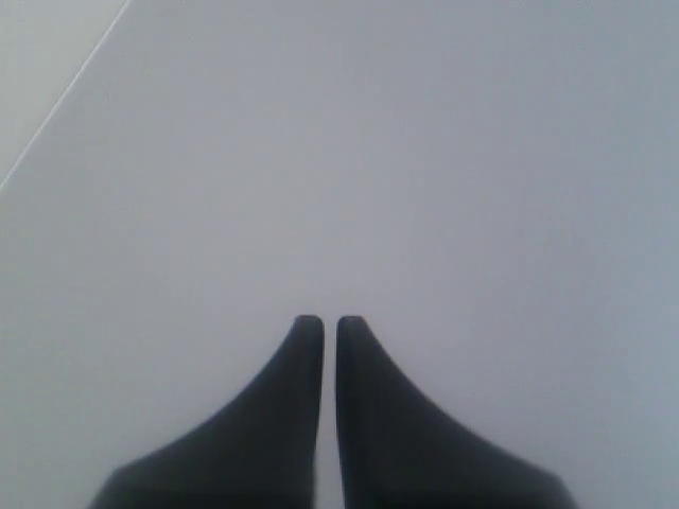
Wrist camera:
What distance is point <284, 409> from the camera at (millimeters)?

around 76 mm

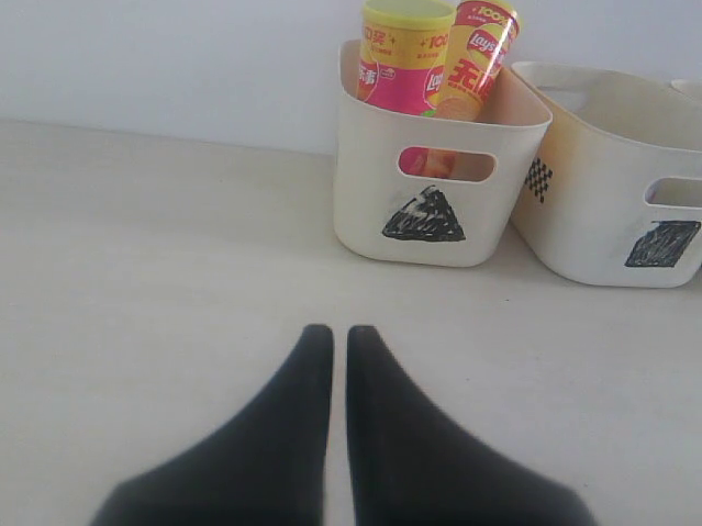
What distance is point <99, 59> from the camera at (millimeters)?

around 612 mm

